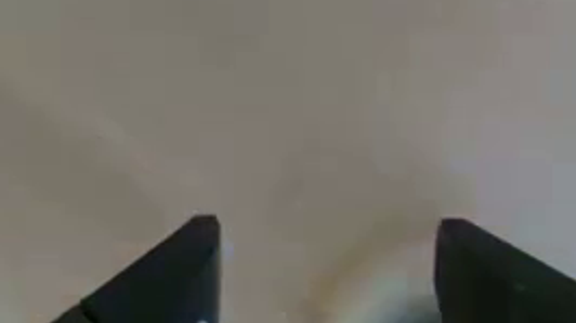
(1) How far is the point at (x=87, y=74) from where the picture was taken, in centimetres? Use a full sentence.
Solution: The estimated depth of the point at (x=87, y=74) from the camera is 16 centimetres.
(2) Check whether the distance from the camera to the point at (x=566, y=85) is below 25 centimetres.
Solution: yep
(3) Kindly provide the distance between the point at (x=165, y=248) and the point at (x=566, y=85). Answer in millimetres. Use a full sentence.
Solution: The Euclidean distance from the point at (x=165, y=248) to the point at (x=566, y=85) measures 116 millimetres.
